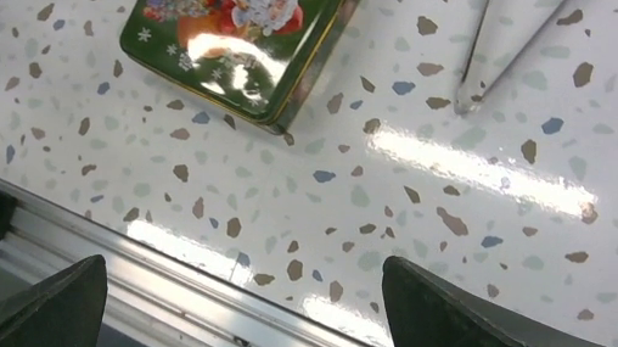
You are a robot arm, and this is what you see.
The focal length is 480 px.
Input: If the gripper moves 10 cm in the direction it points, is it still short of the green tin located at x=247, y=3, or not?
Output: Yes
